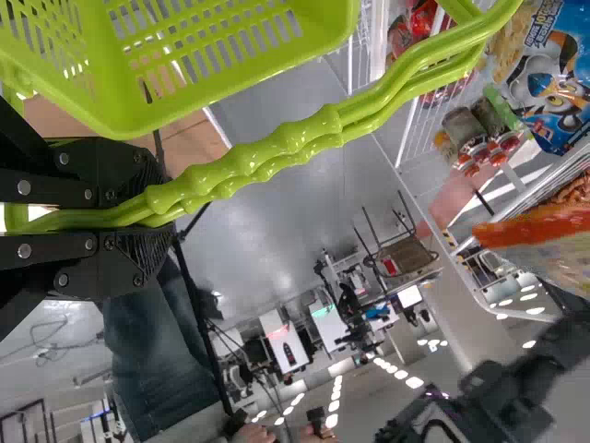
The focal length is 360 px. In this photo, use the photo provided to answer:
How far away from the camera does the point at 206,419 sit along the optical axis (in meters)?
1.015

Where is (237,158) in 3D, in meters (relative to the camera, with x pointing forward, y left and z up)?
(0.147, 0.023, 0.024)

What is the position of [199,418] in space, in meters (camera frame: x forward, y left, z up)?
(1.015, 0.268, -0.566)

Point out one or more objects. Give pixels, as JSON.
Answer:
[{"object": "basket", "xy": [166, 83]}]

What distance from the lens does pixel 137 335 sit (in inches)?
42.02

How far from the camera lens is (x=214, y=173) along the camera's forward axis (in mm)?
148

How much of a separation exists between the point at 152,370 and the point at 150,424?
0.140 metres

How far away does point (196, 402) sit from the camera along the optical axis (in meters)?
1.045

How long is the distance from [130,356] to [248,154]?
109.9cm

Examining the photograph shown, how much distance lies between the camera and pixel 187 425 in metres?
0.999

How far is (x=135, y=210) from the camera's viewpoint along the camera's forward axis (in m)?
0.152

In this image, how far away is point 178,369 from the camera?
1077 millimetres

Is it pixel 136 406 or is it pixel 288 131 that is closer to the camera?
pixel 288 131

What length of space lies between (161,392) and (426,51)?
1141 mm

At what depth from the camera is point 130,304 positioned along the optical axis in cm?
109.6

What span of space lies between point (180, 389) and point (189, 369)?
0.062m
